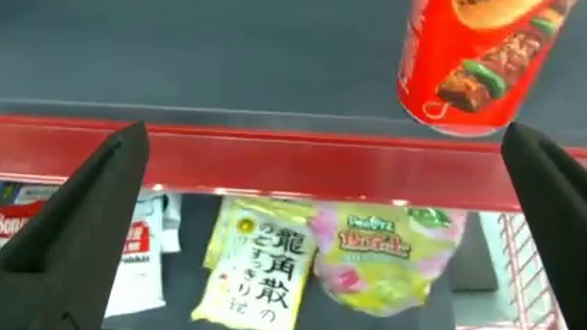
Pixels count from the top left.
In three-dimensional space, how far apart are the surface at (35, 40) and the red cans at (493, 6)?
approx 27.4 cm
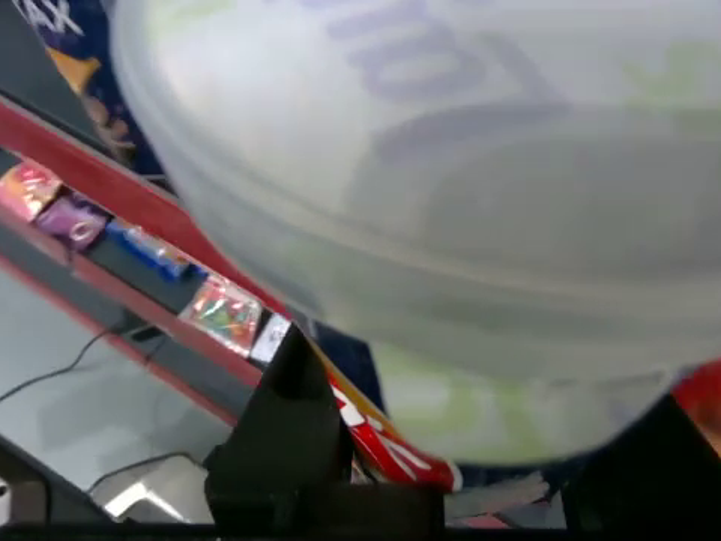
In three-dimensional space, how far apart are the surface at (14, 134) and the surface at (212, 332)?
approx 38.9 cm
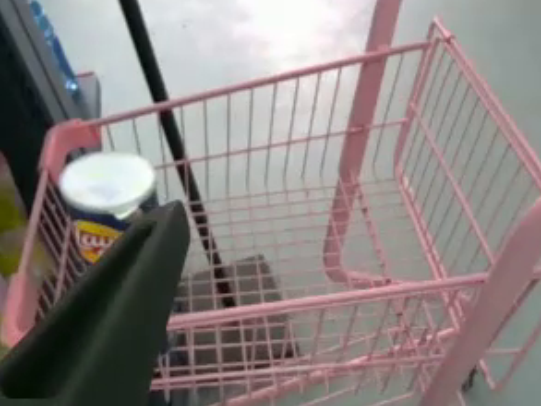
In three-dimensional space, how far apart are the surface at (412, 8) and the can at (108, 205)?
approx 227.9 cm
